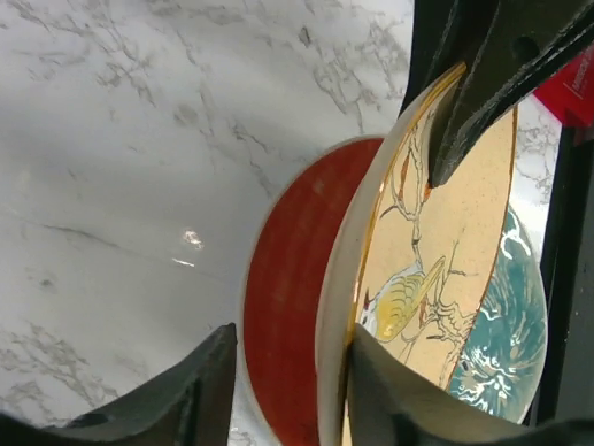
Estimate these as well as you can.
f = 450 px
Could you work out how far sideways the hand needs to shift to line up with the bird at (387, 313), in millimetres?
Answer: To be in line with the bird at (387, 313), the fingertips should slide 44 millimetres to the right.
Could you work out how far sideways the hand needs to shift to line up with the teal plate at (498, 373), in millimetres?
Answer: To be in line with the teal plate at (498, 373), the fingertips should slide 138 millimetres to the right.
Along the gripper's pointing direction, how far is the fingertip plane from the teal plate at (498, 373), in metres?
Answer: The forward distance from the fingertips along the gripper's pointing direction to the teal plate at (498, 373) is 0.060 metres.
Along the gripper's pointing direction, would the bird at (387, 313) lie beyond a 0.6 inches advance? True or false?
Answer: True.
